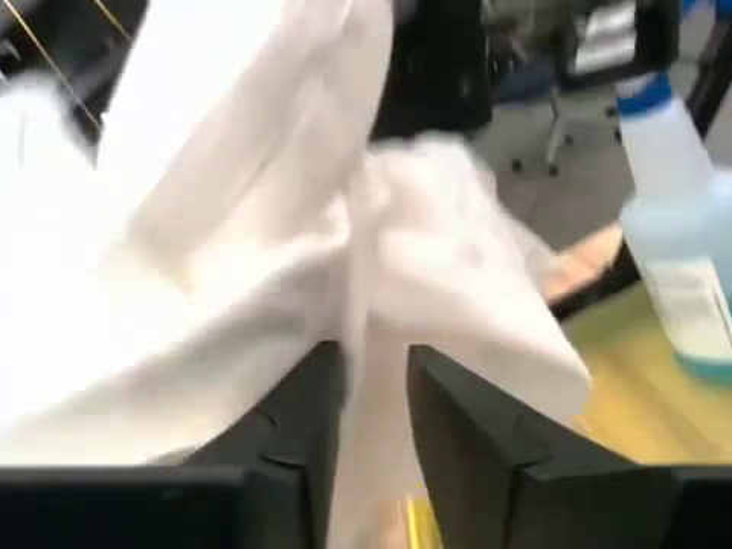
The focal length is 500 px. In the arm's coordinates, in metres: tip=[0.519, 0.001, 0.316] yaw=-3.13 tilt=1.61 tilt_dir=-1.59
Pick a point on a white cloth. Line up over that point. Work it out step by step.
White cloth: pixel (162, 235)
Spot straight below the gripper: (378, 365)
Gap right in the picture ≈ -0.026 m
Gap up in the picture ≈ 0.010 m
Picture right, in the arm's axes = (cos(yaw), sin(yaw)) = (cos(-3.13), sin(-3.13)) = (-1.000, -0.012)
Picture up, in the arm's axes = (-sin(yaw), cos(yaw)) = (0.012, -1.000)
Move = gap right × picture right + gap up × picture up = -0.026 × (-1.000, -0.012) + 0.010 × (0.012, -1.000) = (0.026, -0.010) m
Goal = tip + move = (0.519, 0.001) + (0.026, -0.010) = (0.545, -0.009) m
Distance to move = √(0.026² + (-0.010)²) = 0.028 m
Lined up already (within 0.02 m)? 0.028 ≥ 0.02, so no
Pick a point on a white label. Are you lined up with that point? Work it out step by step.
White label: pixel (683, 281)
Spot straight below the gripper: (378, 365)
Gap right in the picture ≈ 0.173 m
Gap up in the picture ≈ 0.241 m
Picture right, in the arm's axes = (cos(yaw), sin(yaw)) = (cos(-3.13), sin(-3.13)) = (-1.000, -0.012)
Picture up, in the arm's axes = (-sin(yaw), cos(yaw)) = (0.012, -1.000)
Move = gap right × picture right + gap up × picture up = 0.173 × (-1.000, -0.012) + 0.241 × (0.012, -1.000) = (-0.170, -0.243) m
Goal = tip + move = (0.519, 0.001) + (-0.170, -0.243) = (0.349, -0.242) m
Distance to move = √((-0.170)² + (-0.243)²) = 0.297 m
Lined up (within 0.02 m)? 0.297 ≥ 0.02, so no
